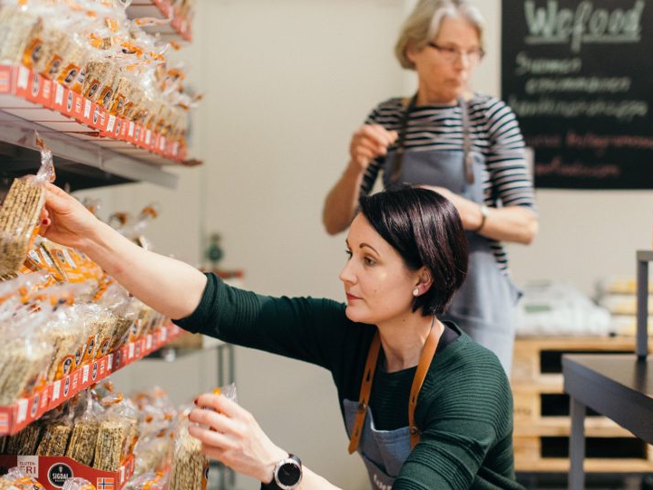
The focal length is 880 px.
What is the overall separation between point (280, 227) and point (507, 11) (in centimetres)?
158

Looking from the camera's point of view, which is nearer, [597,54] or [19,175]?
[19,175]

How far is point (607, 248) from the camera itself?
173 inches

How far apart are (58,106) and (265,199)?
10.3 ft

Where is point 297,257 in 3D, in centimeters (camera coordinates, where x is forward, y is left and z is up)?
(459, 15, -6)

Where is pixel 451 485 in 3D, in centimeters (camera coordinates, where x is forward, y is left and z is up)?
(163, -23, -45)

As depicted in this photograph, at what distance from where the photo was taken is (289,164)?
4.59 m

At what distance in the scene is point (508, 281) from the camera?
2715mm

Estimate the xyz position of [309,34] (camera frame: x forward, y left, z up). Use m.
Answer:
(4.55, 0.09, 1.08)

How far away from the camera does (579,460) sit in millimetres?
2523

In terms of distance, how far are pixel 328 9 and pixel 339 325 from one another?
9.22ft

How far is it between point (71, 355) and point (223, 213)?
3.10 metres

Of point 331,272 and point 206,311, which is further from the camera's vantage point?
point 331,272

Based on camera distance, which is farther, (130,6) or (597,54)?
(597,54)

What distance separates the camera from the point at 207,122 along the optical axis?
181 inches

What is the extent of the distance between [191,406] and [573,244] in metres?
2.74

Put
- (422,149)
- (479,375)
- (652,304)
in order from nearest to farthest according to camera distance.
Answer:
(479,375) < (422,149) < (652,304)

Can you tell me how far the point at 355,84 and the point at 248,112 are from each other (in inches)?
22.5

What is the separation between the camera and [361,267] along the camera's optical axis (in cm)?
186

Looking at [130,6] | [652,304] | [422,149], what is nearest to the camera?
[130,6]

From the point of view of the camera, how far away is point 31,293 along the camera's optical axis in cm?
148

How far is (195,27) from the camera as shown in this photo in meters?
4.55

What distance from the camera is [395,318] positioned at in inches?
75.5
